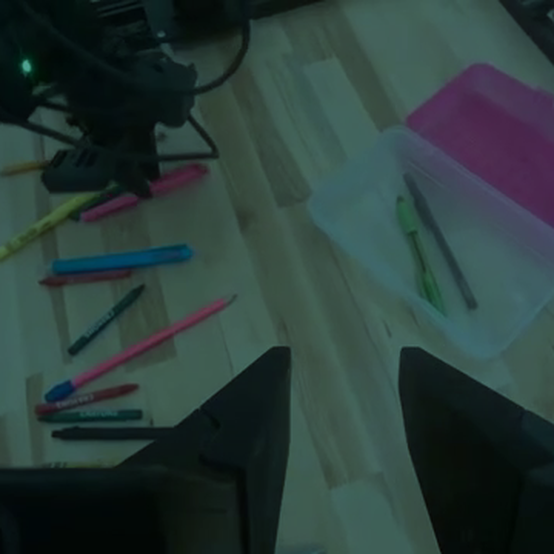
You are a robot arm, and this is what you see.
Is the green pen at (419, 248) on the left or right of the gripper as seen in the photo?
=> right
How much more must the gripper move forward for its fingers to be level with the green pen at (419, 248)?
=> 34.7 centimetres
